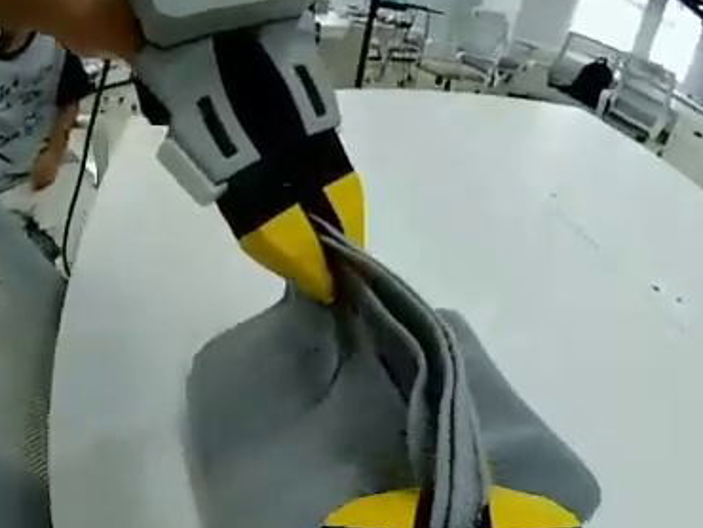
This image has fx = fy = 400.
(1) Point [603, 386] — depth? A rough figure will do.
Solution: 25cm
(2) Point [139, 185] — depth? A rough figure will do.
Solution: 46cm
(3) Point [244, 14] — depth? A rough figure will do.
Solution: 13cm
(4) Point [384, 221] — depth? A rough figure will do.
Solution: 41cm
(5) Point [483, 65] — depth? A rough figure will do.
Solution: 298cm
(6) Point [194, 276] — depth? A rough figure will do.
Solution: 33cm
